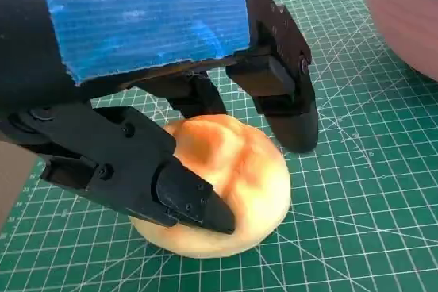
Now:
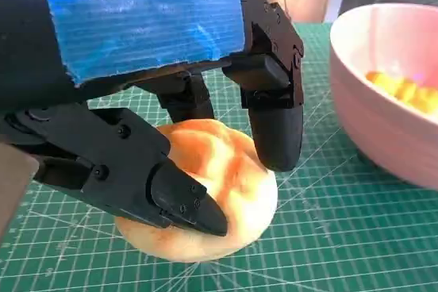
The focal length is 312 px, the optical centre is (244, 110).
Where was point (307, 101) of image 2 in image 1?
[344, 27]
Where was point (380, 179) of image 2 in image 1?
[433, 101]
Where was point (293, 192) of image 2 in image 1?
[327, 122]
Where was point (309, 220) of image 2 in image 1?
[347, 150]
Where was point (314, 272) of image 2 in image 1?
[353, 205]
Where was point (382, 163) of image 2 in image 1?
[436, 75]
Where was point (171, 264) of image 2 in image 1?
hidden
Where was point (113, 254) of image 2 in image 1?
hidden
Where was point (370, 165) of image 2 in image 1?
[423, 87]
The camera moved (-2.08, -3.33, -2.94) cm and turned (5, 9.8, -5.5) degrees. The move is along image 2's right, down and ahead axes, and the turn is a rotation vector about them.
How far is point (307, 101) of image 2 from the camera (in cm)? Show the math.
Same point in image 1: (344, 27)
Lens distortion: small
Without the rotation = (344, 27) rotated by (-5, -9.8, 5.5) degrees = (292, 65)
Shift in y = 65 - 101 = -36 px
Pixels from centre = 65 - 110 = -45 px
Depth = (focal length * move down - pixels from centre * move ahead) / shift = (312 * (-3.33) - (-45) * (-2.94)) / (-36) = (-1038.96 - 132.3) / (-36) = -1171.26 / (-36) = 32.5 cm
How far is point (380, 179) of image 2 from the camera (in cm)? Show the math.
Same point in image 1: (433, 101)
Lens distortion: small
Without the rotation = (433, 101) rotated by (-5, -9.8, 5.5) degrees = (366, 142)
Shift in y = 142 - 179 = -37 px
Pixels from centre = 142 - 110 = 32 px
Depth = (focal length * move down - pixels from centre * move ahead) / shift = (312 * (-3.33) - 32 * (-2.94)) / (-37) = (-1038.96 - (-94.08)) / (-37) = -944.88 / (-37) = 25.5 cm
